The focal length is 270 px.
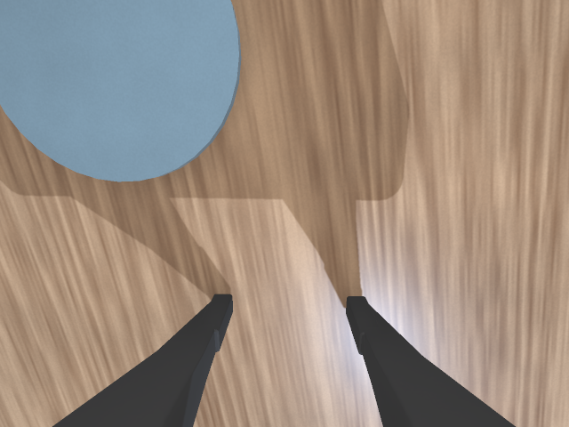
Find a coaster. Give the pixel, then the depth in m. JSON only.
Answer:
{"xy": [119, 81], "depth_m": 0.094}

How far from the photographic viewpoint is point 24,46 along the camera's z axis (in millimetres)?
93

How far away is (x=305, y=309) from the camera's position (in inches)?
4.56

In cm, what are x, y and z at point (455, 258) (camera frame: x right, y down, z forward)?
(6.8, 1.8, 10.9)

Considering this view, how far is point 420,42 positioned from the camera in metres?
0.093

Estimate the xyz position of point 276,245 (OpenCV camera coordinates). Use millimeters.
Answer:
(-3, 13, 110)

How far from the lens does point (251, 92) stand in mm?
98

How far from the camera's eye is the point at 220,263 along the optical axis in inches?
4.42

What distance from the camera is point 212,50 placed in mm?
91

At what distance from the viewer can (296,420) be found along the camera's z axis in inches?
5.06

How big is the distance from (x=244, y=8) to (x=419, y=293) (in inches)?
4.88

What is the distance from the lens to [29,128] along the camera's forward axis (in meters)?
0.099
